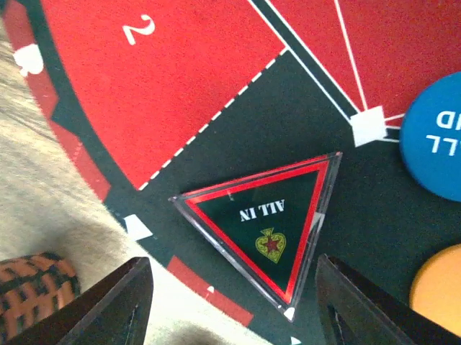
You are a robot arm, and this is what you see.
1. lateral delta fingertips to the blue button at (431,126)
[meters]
Right by 0.073m.
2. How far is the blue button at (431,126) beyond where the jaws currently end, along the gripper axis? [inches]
~1.2in.
